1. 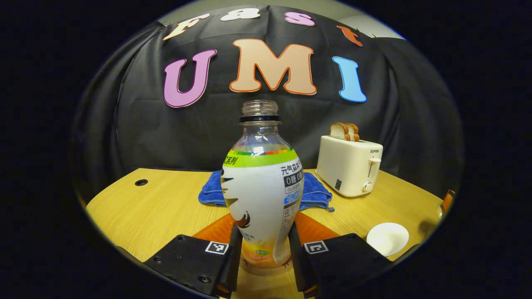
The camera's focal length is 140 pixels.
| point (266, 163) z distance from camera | 2.8in. |
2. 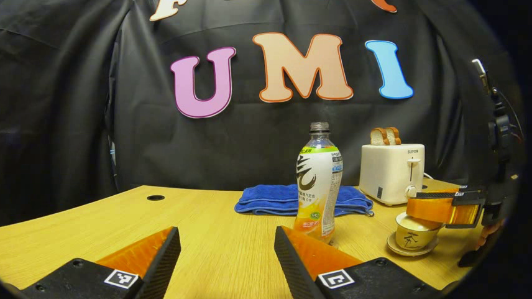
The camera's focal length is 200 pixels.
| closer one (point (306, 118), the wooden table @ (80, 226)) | The wooden table @ (80, 226). |
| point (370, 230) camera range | 11.7in. |
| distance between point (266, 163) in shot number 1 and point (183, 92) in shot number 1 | 23.1in. |
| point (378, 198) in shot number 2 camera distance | 17.2in. |
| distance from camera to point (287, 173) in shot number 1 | 2.8in. |
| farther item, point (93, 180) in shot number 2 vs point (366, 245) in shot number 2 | Point (93, 180) in shot number 2. |
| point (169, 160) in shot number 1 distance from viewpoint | 19.3in. |
